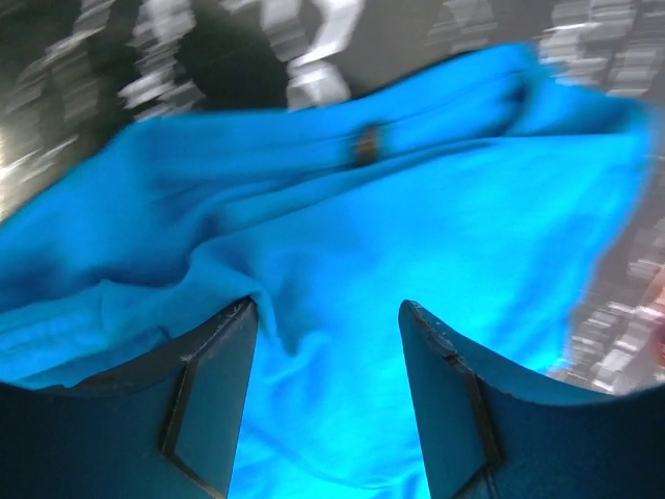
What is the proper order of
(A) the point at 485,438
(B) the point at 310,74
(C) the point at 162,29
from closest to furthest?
(A) the point at 485,438, (C) the point at 162,29, (B) the point at 310,74

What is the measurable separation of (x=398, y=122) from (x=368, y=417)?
13.5 centimetres

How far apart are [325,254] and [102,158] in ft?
0.256

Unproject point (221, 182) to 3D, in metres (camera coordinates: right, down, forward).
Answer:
(-0.037, -0.023, 0.132)

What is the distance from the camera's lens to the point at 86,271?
0.406ft

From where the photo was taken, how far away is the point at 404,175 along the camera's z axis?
15.4 cm

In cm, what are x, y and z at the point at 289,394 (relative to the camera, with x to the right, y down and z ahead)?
(-1.9, 6.0, 17.1)

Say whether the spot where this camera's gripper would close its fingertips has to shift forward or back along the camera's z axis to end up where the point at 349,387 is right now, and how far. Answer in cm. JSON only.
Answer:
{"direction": "forward", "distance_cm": 3.2}

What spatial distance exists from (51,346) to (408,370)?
0.370 feet

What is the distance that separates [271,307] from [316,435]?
7.4 centimetres

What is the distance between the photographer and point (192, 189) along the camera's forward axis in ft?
0.425

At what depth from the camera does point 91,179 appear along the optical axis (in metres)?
0.118

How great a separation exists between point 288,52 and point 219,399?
0.108 meters

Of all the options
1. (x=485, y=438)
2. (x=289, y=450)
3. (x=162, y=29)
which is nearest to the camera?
(x=485, y=438)

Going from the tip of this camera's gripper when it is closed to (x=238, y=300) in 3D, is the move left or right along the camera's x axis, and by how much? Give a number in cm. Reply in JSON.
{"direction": "left", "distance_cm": 3.0}

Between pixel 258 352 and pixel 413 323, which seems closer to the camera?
pixel 413 323

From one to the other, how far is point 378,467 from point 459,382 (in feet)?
0.503

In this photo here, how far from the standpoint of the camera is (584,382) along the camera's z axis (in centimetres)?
32.7

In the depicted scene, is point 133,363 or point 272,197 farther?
point 272,197

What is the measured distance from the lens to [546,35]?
173 mm

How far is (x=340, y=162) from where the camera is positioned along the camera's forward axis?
147 millimetres

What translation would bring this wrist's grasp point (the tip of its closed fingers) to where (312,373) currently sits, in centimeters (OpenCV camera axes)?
(-0.7, 3.2, 2.2)

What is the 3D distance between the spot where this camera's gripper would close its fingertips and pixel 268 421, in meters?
0.063

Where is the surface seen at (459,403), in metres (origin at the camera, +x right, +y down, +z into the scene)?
(0.025, 0.030, 0.080)

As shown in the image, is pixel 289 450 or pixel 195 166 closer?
pixel 195 166

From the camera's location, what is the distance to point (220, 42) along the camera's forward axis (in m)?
0.123

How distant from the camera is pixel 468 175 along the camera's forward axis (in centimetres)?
16.6
